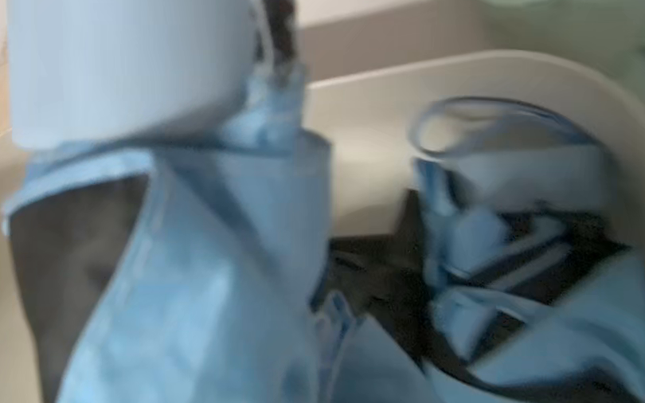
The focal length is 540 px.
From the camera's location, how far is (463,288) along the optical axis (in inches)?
8.25

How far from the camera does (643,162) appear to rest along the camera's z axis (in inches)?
8.20

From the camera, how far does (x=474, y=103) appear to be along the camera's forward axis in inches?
9.52

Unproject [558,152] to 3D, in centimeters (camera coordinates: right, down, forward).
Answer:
(8.1, -1.8, 21.7)

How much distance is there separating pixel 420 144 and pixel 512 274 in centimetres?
8.2

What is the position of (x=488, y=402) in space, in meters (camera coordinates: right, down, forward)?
(0.050, 0.059, 0.198)

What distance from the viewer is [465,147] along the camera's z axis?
234 millimetres

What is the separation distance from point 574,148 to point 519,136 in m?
0.018

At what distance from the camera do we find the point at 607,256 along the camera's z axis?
0.678 ft

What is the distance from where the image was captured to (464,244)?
21.3cm

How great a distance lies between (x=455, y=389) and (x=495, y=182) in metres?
0.070

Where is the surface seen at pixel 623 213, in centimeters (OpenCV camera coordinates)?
(9.9, 0.2, 21.6)

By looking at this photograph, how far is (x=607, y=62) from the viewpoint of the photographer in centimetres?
21.6

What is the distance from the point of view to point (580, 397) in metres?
0.194

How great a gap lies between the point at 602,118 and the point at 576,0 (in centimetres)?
4.2

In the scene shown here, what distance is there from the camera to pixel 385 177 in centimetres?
28.3
